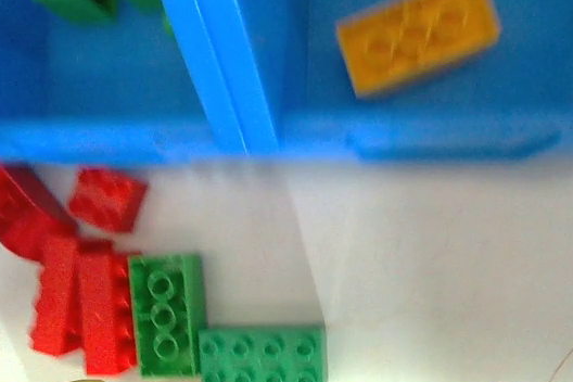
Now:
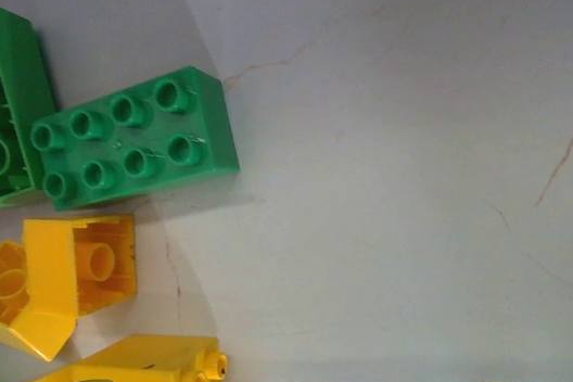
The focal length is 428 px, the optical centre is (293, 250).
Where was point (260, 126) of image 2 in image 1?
[346, 357]
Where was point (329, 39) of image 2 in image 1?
[398, 320]
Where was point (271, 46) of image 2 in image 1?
[361, 313]
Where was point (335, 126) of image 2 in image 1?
[393, 369]
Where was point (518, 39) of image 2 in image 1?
[504, 350]
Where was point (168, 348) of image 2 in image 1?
out of view
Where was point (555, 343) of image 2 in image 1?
out of view
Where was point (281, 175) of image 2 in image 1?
out of view
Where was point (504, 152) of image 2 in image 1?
out of view
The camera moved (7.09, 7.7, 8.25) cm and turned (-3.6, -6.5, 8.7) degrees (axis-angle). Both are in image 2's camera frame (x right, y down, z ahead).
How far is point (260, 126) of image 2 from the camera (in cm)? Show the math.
Same point in image 1: (346, 357)
Lens distortion: small
With the camera's turn undone = (346, 357) rotated by (3.6, 6.5, -8.7) degrees = (409, 318)
Disparity in y = 318 - 126 = 192 px
Pixels from centre = 318 - 250 = 68 px
Depth = (focal length * move down - pixels from centre * move ahead) / disparity = (428 * 7.7 - 68 * 8.25) / 192 = (3295.6 - 561) / 192 = 2734.6 / 192 = 14.2 cm
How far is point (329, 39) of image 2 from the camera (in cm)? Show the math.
Same point in image 1: (398, 320)
Lens distortion: small
With the camera's turn undone = (398, 320) rotated by (3.6, 6.5, -8.7) degrees = (458, 274)
Disparity in y = 274 - 39 = 235 px
Pixels from centre = 274 - 250 = 24 px
Depth = (focal length * move down - pixels from centre * move ahead) / disparity = (428 * 7.7 - 24 * 8.25) / 235 = (3295.6 - 198) / 235 = 3097.6 / 235 = 13.2 cm
